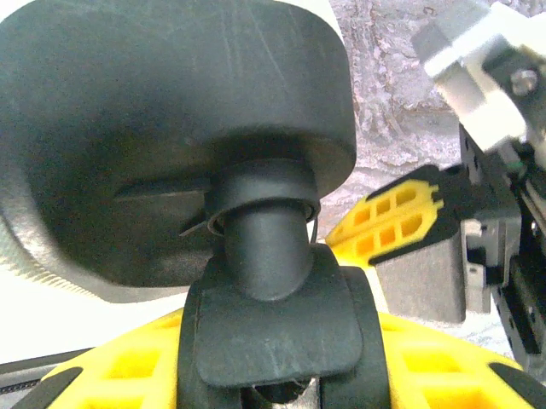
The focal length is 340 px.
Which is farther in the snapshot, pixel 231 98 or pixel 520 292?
pixel 520 292

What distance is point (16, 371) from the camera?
0.22m

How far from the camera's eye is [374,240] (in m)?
0.15

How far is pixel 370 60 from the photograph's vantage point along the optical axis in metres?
0.36

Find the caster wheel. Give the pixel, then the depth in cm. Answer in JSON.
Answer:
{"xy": [273, 325], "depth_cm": 6.7}

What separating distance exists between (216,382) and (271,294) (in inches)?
0.76

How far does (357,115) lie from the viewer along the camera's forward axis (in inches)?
13.13

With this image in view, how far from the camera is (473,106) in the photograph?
100mm

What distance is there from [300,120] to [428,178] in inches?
4.33

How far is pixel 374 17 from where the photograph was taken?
38.0 centimetres

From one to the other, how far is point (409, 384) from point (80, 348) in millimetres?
249

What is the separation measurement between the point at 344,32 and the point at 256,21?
346 millimetres

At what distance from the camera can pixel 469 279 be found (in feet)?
0.46

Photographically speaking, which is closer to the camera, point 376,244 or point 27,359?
point 376,244

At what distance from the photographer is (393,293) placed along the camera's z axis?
14.9cm

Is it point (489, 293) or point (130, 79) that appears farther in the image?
point (489, 293)

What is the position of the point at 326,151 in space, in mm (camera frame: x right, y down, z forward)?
(11, -12, 76)

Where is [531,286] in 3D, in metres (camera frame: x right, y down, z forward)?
(0.092, 0.030, 0.120)
